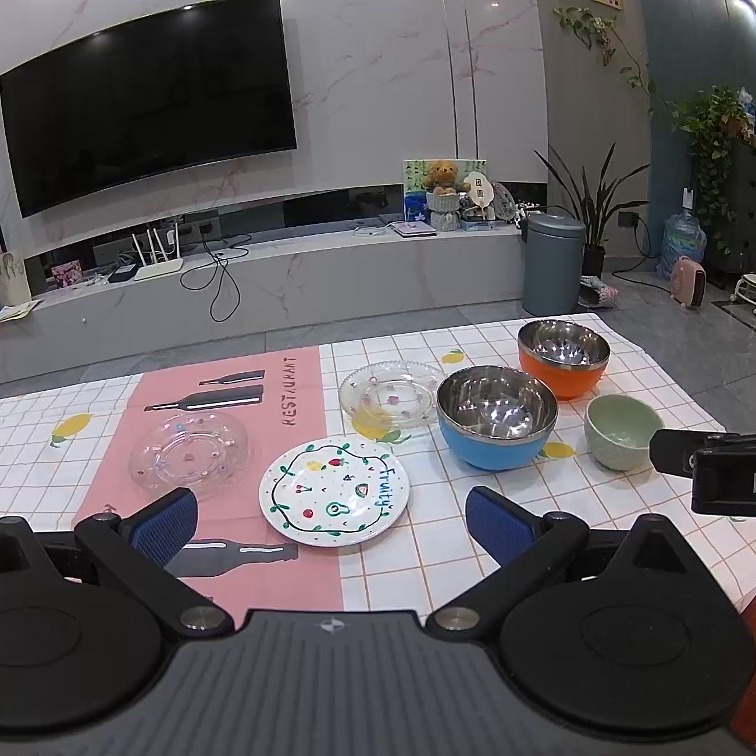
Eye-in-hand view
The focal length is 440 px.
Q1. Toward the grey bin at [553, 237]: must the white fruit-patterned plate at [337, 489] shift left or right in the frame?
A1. Right.

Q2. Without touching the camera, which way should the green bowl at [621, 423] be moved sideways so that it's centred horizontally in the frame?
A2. Left.

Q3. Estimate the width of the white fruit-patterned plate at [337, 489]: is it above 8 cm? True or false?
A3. True.

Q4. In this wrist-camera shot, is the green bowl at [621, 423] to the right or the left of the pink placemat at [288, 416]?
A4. Right.

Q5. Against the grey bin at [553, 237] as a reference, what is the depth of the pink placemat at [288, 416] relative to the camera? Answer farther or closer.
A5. Closer.

